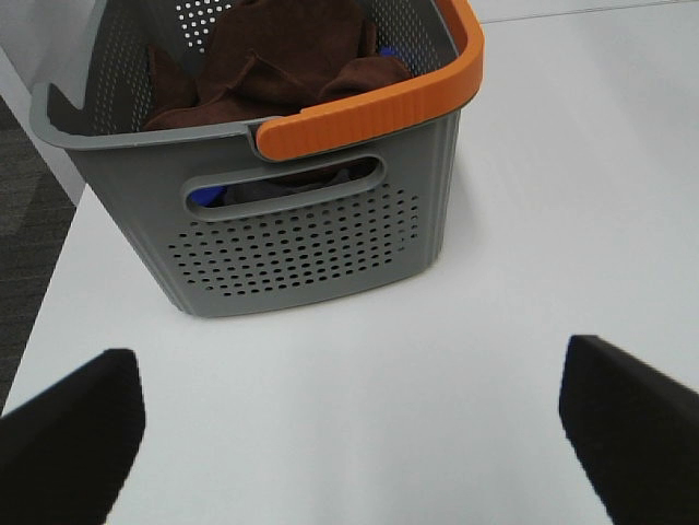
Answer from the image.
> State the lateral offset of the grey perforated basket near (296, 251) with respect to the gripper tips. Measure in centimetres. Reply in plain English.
That's 3 cm to the left.
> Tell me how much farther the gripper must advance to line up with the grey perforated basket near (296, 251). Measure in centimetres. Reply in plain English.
Roughly 24 cm.
